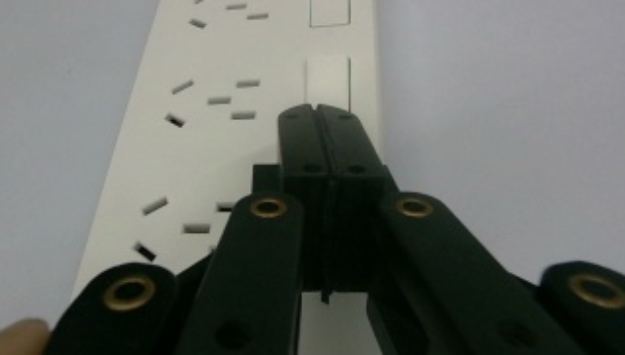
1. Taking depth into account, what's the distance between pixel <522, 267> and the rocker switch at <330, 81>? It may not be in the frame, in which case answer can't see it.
8.0 cm
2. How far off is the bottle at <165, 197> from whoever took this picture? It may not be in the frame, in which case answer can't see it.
can't see it
